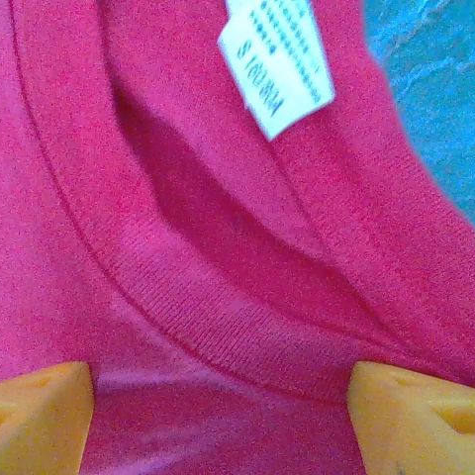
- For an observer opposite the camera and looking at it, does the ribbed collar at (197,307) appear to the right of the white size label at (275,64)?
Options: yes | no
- yes
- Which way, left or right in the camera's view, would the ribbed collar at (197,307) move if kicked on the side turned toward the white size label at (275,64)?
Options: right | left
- left
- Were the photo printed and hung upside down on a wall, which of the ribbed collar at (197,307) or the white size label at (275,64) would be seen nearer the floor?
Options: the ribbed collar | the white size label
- the white size label
